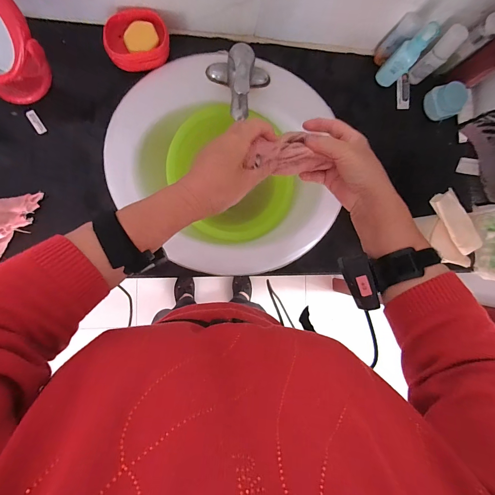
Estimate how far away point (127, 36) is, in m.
0.53
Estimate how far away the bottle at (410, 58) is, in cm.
57.9
